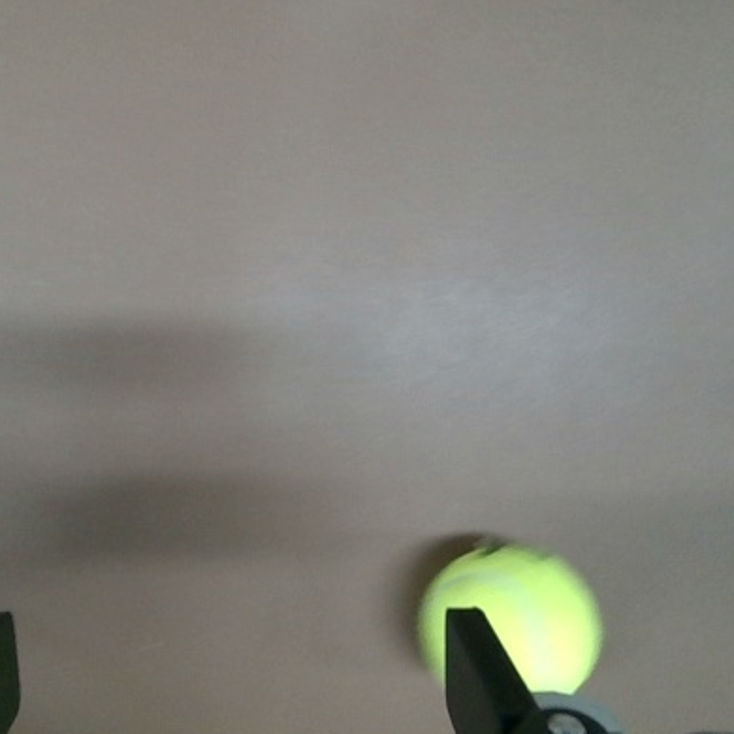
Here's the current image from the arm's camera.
Which side of the fingers is the yellow-green tennis ball at pixel x=541, y=608 on, and how far over, in centimetres?
It comes to 11.3 cm to the right.
What forward advance puts the fingertips level with the yellow-green tennis ball at pixel x=541, y=608, in centimetres?
Approximately 11.1 cm.
